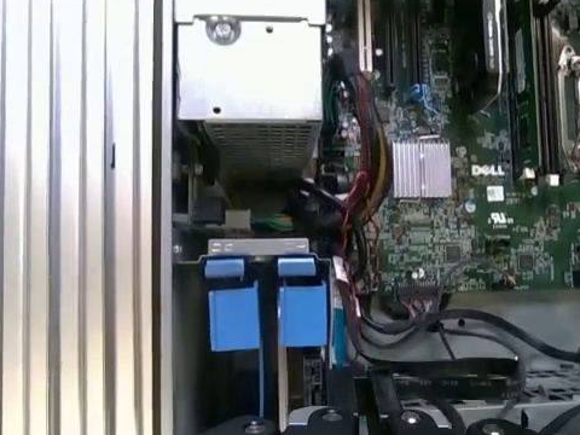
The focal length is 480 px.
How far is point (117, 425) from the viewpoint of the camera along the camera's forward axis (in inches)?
13.68

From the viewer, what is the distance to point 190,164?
9.16 inches

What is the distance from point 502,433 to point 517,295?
30.2 cm

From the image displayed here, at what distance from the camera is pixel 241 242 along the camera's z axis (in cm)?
21.1

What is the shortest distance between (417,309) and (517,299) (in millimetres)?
89

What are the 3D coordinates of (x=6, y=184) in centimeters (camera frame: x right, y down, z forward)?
(-20.7, -2.4, 36.4)

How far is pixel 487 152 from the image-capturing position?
36.0cm

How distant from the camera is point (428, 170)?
35.1cm

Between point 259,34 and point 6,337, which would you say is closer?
point 259,34

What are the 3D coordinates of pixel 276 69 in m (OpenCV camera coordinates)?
(-0.006, -0.064, 0.212)

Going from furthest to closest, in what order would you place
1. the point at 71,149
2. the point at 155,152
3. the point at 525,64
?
the point at 71,149
the point at 525,64
the point at 155,152

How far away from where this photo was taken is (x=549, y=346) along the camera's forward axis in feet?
1.092

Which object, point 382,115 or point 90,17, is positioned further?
point 90,17

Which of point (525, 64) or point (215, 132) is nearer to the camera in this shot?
point (215, 132)

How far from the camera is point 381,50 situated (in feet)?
1.167

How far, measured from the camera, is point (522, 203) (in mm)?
357

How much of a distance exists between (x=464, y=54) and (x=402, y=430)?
30.5 centimetres

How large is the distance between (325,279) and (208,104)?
0.091m

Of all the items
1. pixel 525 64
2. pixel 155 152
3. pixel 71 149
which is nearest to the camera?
pixel 155 152

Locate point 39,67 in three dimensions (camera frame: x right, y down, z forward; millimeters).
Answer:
(-189, -113, 378)

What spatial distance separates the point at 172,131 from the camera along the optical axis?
20.5cm

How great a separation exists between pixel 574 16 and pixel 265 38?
29.4 cm

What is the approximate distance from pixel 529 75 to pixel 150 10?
294mm
